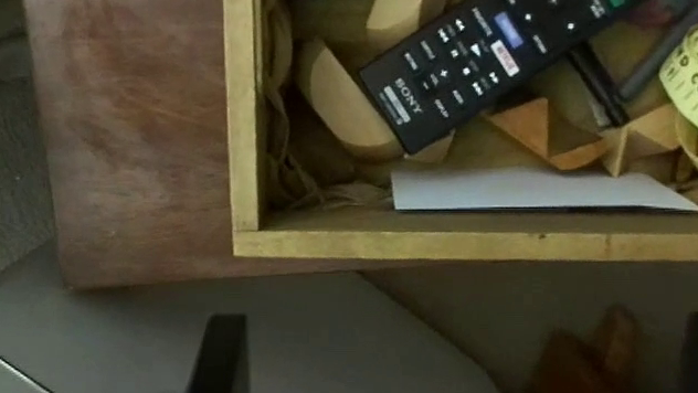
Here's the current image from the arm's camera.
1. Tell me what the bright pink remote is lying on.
The remote is black, not pink.
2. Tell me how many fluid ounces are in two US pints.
Two US pints equal 32 US fluid ounces.
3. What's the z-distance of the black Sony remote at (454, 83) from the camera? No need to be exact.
38 centimetres.
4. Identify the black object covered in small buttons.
A remote control.
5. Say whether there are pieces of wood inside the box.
Yes, there are.
